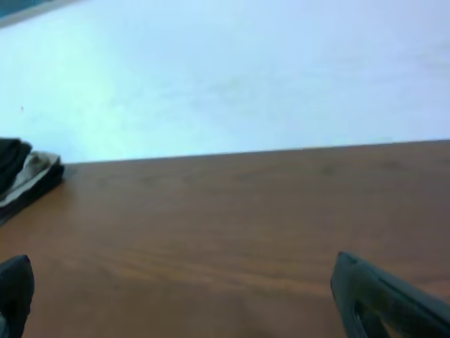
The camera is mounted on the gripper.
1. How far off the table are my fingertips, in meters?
approx. 0.197 m
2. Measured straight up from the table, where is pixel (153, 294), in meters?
approx. 0.000 m
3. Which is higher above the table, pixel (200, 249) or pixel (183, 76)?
pixel (183, 76)
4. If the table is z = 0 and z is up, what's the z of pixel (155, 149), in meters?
approx. 0.022 m
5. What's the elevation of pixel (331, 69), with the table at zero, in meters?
approx. 0.142 m
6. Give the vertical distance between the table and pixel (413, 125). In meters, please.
approx. 0.032 m
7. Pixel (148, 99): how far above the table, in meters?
approx. 0.134 m
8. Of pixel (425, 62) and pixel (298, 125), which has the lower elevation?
pixel (298, 125)
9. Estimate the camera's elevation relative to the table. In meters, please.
approx. 0.268 m
